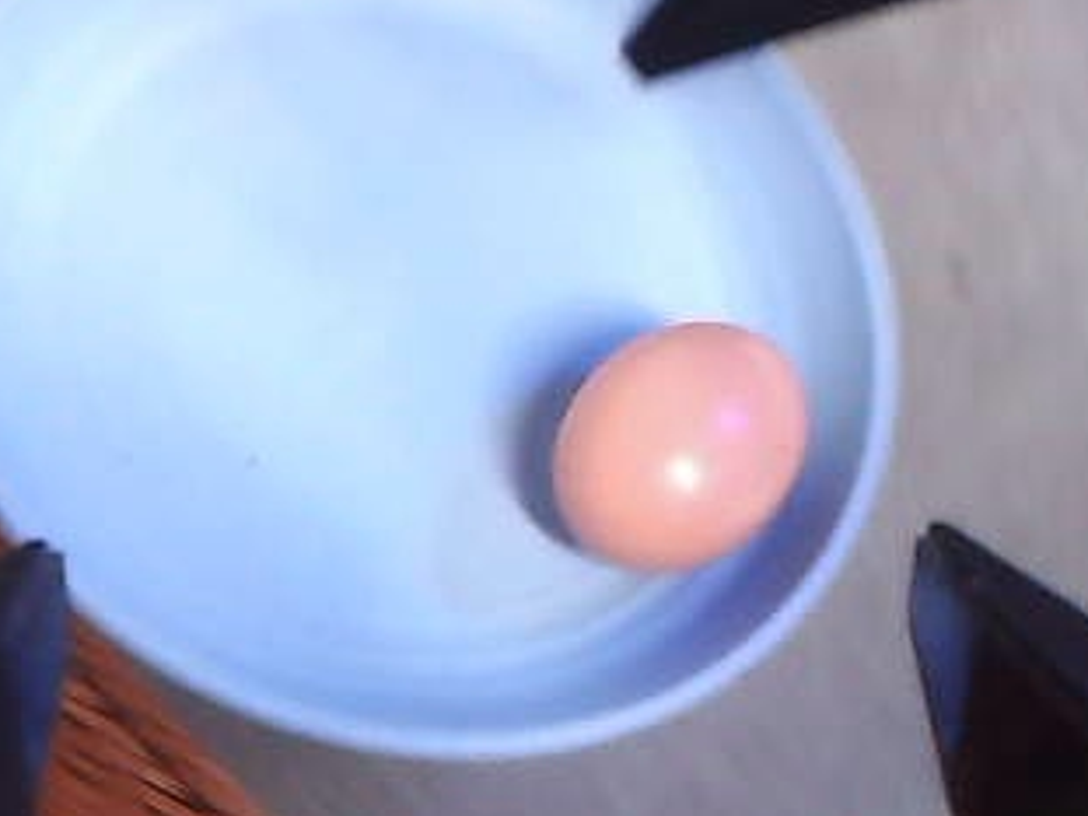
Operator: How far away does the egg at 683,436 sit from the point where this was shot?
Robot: about 0.309 m
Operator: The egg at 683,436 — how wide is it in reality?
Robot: about 0.052 m
